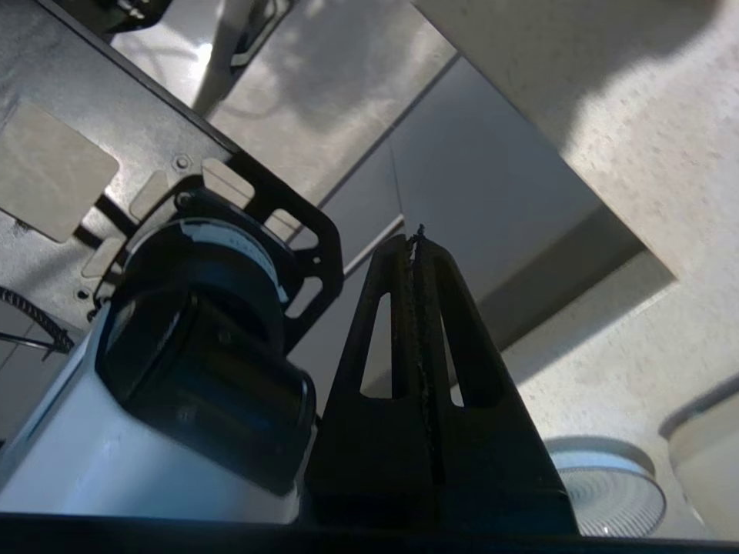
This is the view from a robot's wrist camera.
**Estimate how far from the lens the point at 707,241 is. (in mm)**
That's 312 millimetres.

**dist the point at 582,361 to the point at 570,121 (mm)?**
roughly 192 millimetres

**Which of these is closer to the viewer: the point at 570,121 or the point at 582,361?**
The point at 570,121 sits closer.

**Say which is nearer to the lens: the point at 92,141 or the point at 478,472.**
Going with the point at 478,472.

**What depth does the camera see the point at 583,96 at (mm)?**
Roughly 254 millimetres.

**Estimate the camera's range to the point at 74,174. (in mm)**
I'd say 267 millimetres.

